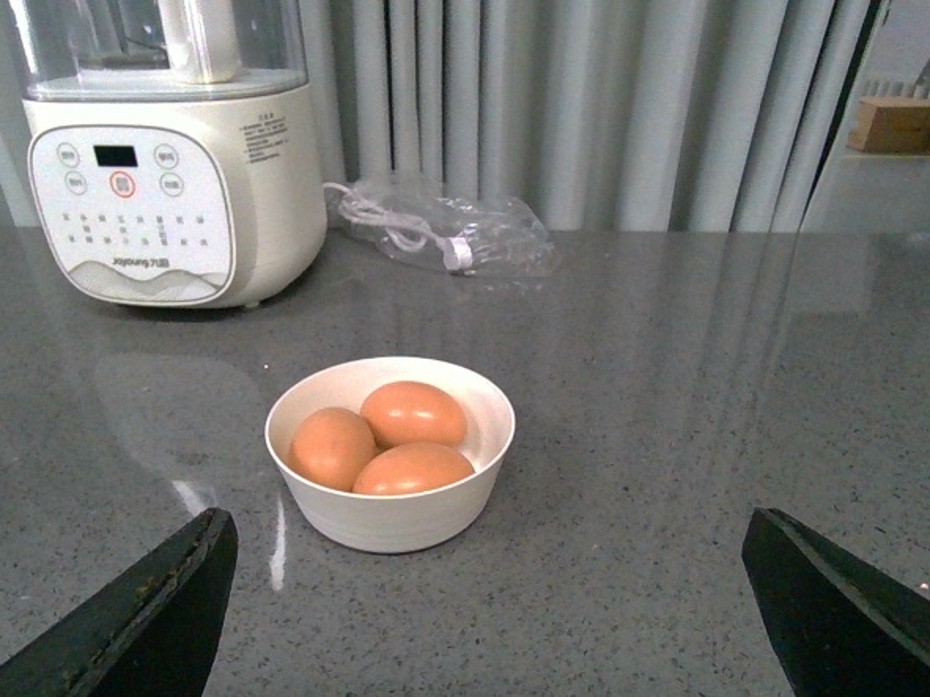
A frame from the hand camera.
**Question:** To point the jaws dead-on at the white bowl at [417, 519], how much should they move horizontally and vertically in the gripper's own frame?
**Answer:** It's 1.3cm to the left and 11.6cm down.

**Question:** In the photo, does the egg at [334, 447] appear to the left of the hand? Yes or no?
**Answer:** yes

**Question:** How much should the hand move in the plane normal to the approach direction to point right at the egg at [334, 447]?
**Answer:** Move 5.3cm to the left and 10.4cm down.

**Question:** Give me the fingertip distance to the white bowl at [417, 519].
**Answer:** Approximately 17.4cm.

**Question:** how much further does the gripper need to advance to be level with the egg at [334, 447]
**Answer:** 16.6cm from the fingertips.

